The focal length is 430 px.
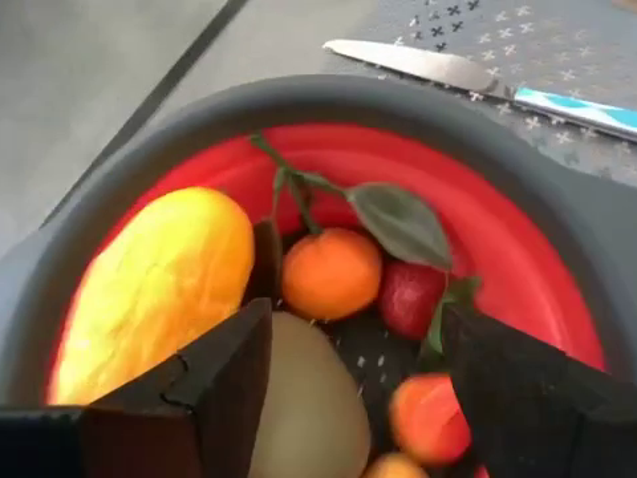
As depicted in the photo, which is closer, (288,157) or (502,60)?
(288,157)

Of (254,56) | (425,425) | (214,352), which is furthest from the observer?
(254,56)

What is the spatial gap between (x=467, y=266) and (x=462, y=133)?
0.164 feet

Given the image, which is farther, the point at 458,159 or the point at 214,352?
the point at 458,159

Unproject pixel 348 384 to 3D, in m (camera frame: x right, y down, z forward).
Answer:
(0.011, 0.053, 0.157)

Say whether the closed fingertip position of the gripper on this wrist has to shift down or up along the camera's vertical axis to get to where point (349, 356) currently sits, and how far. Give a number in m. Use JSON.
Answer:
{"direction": "down", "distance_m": 0.030}

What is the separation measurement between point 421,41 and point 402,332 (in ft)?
0.525

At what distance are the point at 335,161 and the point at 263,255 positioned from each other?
4.7 cm

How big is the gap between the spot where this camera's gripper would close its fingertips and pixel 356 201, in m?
0.058

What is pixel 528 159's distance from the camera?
0.415 ft

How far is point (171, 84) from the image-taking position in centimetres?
157.5

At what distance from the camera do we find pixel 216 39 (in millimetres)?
1584

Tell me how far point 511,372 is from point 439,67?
0.631ft

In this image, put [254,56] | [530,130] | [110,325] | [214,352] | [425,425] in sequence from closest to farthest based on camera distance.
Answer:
[214,352] < [110,325] < [425,425] < [530,130] < [254,56]

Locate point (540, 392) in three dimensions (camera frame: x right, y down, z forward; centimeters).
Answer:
(3.5, 2.4, 6.6)

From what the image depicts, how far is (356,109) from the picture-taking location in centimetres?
15.0

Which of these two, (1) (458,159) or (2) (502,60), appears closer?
(1) (458,159)

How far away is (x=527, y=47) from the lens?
0.725 feet

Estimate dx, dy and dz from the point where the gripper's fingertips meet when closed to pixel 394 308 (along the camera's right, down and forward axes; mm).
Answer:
(20, 7, 60)

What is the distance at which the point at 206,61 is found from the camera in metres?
1.565

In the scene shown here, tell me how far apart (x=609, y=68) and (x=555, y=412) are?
0.692ft

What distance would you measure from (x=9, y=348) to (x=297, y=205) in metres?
0.112

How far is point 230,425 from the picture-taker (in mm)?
72

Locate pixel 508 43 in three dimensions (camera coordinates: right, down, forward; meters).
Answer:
(0.099, -0.102, 0.224)

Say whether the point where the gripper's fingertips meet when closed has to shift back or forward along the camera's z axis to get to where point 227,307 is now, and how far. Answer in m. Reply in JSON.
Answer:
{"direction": "forward", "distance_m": 0.038}

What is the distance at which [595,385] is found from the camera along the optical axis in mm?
64

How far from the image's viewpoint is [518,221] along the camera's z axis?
13.7 cm
